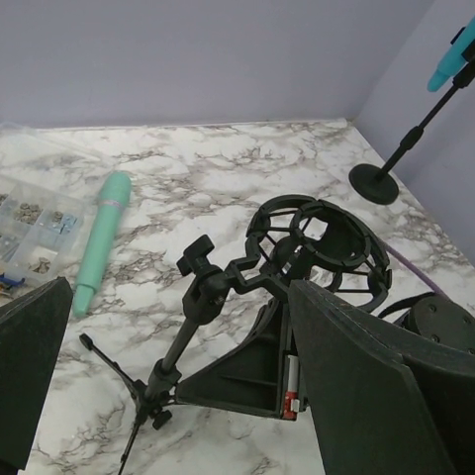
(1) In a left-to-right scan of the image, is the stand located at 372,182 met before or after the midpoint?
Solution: after
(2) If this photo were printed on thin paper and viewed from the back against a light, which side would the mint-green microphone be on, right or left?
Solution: right
